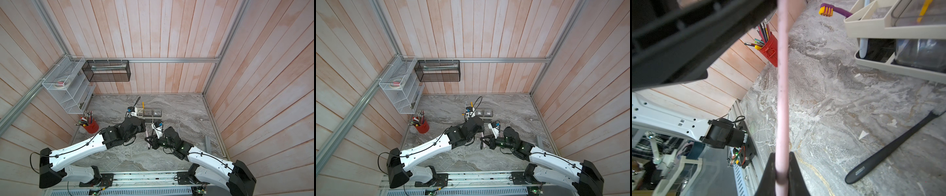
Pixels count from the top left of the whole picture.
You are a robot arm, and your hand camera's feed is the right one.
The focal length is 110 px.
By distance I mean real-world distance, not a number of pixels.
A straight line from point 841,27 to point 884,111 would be 29.8cm long.
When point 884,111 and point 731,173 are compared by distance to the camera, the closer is point 884,111.
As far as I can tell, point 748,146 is 40.0cm from the camera.
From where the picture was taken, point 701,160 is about 61.3cm away.
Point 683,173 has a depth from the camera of 56.6cm.
